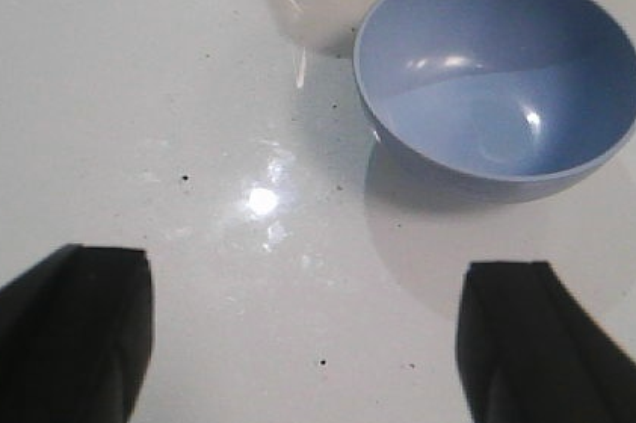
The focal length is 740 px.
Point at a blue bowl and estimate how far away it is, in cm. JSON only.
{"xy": [502, 83], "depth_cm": 40.4}
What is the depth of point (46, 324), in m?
0.094
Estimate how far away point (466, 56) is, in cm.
40.9
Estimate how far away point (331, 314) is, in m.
0.332
